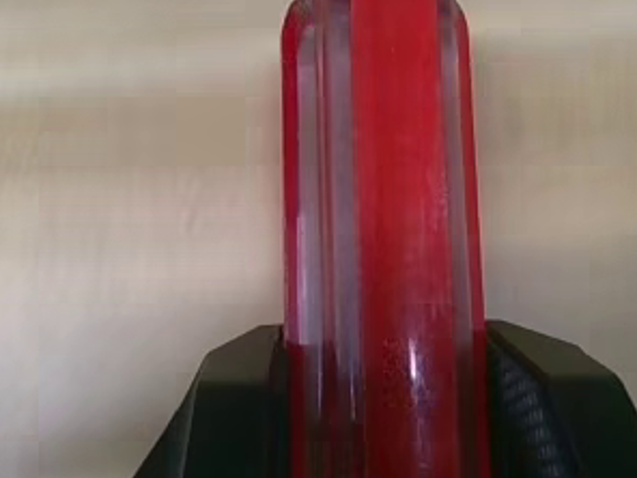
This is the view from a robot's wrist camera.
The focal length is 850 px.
Would you say point column 549, row 237 or the point at column 381, row 311 is farther from the camera? -> point column 549, row 237
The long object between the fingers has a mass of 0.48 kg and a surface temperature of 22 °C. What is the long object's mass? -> 0.48 kg
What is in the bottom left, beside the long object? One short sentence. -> It is a dark gripper finger.
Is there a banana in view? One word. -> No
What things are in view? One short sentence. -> A long red and clear object, two dark gripper fingers and a pale surface are in view.
Estimate the camera's range to point column 440, row 423. A rough figure will do. -> ~84mm
